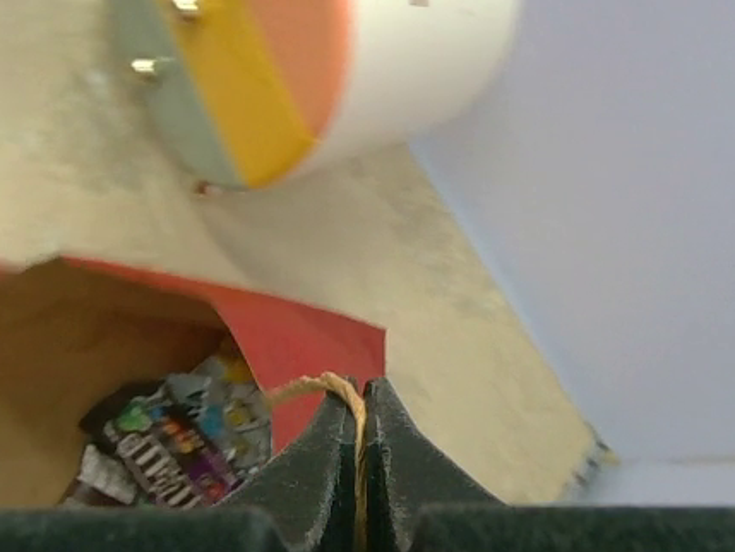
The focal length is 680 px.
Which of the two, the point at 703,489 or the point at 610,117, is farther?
the point at 703,489

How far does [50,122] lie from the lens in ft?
1.592

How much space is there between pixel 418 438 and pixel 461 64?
38.2 cm

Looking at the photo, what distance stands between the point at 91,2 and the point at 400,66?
0.930 feet

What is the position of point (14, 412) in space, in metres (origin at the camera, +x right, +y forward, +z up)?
(-0.215, 0.402, -0.083)

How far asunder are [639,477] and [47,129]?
2.210 ft

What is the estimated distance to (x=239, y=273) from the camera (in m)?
0.545

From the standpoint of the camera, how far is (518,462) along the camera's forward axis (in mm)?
677

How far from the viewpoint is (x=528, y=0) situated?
556 millimetres

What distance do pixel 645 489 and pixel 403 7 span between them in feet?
1.898

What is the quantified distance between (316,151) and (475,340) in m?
0.339

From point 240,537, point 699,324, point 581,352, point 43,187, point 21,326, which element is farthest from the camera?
point 581,352

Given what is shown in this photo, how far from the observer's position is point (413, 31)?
15.38 inches

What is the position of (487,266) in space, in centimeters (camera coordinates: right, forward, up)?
(12.8, 72.3, 0.9)

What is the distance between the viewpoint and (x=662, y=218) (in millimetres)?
584

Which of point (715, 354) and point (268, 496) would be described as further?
point (715, 354)

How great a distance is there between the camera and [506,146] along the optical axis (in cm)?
64.2

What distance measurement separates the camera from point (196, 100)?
456mm

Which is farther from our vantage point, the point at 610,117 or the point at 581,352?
the point at 581,352

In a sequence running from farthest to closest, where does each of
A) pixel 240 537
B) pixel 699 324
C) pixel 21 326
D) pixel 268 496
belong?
1. pixel 699 324
2. pixel 21 326
3. pixel 268 496
4. pixel 240 537

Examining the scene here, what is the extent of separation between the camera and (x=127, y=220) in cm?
50.0

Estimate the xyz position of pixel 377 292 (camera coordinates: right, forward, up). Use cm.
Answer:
(0.9, 62.5, -1.6)

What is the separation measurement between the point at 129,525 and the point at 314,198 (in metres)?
0.583
